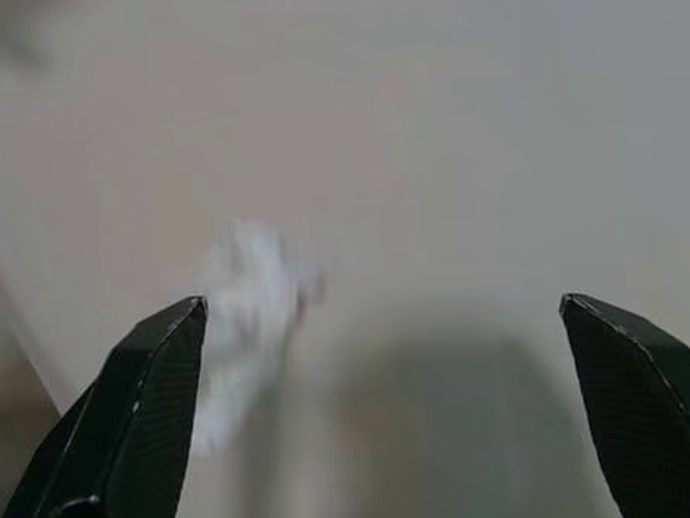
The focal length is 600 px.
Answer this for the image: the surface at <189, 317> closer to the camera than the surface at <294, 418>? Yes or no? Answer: Yes
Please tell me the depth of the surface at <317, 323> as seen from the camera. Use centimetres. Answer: 16.0
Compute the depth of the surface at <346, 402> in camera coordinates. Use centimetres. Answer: 15.0
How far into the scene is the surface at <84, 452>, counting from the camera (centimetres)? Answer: 6.9
